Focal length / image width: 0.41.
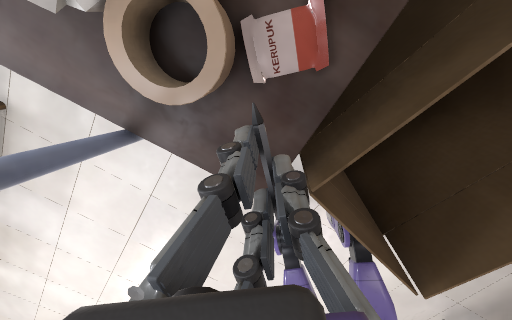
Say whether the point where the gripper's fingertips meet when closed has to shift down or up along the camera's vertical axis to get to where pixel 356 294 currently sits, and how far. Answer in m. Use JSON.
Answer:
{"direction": "down", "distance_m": 0.029}

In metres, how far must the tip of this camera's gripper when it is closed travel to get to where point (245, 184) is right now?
0.056

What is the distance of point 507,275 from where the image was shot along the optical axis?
1297 millimetres

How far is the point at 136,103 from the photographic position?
272 mm

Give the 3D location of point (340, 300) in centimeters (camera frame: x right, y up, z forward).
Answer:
(2.6, -4.3, 6.8)

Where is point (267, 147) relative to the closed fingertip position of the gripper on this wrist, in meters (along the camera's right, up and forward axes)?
(-0.001, 0.024, 0.001)

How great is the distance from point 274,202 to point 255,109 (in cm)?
7.5

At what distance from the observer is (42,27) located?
24.4cm

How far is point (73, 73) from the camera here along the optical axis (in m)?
0.263

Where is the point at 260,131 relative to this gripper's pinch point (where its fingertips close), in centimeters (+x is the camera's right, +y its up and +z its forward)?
(-0.6, 3.4, -0.6)

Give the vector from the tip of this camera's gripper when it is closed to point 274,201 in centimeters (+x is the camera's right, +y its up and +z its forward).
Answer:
(0.5, -1.8, 2.1)

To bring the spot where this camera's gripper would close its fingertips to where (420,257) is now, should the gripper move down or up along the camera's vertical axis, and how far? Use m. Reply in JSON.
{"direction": "down", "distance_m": 0.144}

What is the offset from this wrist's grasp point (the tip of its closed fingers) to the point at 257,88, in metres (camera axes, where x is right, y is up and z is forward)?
(-0.008, 0.097, 0.100)

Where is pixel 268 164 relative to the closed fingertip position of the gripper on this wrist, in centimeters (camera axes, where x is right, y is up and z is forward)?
(-0.1, 1.2, 0.6)

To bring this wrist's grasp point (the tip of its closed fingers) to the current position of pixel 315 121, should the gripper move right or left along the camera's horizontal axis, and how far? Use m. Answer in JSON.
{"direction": "right", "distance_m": 0.062}

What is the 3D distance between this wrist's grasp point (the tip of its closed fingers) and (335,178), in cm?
35.5

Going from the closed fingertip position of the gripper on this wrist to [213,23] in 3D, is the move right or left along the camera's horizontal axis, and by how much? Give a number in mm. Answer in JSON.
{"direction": "left", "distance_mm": 46}

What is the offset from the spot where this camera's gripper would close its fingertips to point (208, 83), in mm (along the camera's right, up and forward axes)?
(-54, 88, 56)
